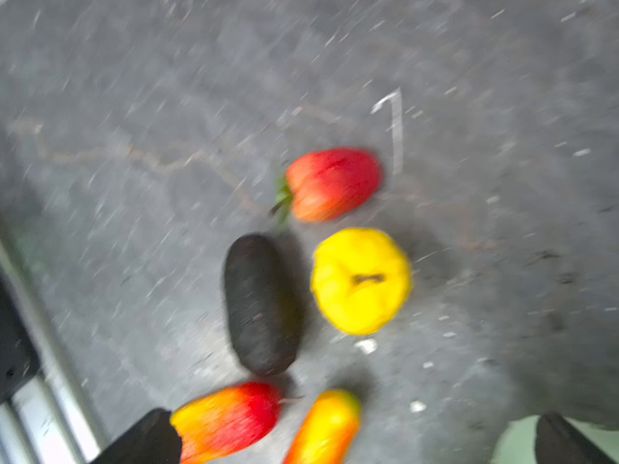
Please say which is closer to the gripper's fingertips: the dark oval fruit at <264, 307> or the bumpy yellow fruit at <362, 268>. the bumpy yellow fruit
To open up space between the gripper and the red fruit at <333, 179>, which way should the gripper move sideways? right
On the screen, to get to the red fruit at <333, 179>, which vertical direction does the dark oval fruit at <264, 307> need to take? up
